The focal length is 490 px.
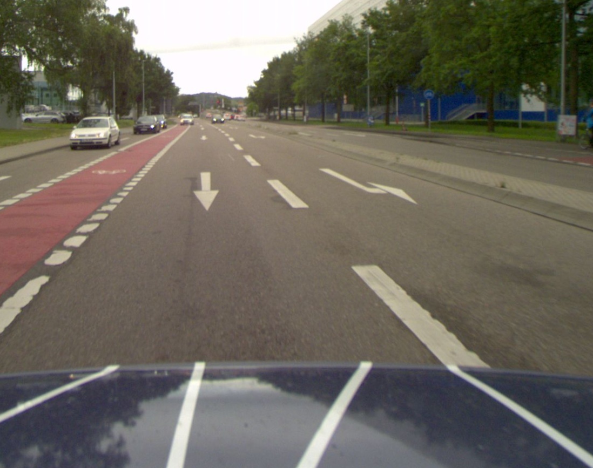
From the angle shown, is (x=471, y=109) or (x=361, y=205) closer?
(x=361, y=205)

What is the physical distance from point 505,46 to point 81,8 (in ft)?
84.9

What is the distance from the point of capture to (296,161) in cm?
1632

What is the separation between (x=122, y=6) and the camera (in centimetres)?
4580

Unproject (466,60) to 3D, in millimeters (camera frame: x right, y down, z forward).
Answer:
(11439, -12011, 35035)

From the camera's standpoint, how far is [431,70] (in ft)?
144

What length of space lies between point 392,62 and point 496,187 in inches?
1509

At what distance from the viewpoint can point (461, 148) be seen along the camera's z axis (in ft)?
81.4

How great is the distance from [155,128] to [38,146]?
15686 mm

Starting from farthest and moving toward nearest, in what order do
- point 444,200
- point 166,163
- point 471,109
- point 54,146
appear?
point 471,109, point 54,146, point 166,163, point 444,200

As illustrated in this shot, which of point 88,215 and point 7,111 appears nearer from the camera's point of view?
point 88,215

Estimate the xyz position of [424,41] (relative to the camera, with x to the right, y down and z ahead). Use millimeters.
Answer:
(10371, -15810, 40905)

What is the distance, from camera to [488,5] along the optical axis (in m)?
33.4

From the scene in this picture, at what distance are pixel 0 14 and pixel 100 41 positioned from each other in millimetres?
6283

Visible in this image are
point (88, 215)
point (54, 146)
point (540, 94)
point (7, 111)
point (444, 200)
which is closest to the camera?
point (88, 215)

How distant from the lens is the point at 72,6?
1029 inches

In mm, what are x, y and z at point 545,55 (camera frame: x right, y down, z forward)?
(14198, -10506, 30401)

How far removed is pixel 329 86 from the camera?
72614 millimetres

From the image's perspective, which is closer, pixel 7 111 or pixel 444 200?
pixel 444 200

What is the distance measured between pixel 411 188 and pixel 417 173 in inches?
47.7

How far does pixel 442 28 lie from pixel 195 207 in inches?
1431

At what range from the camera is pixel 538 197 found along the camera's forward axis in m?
9.39

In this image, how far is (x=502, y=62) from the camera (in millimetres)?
29539
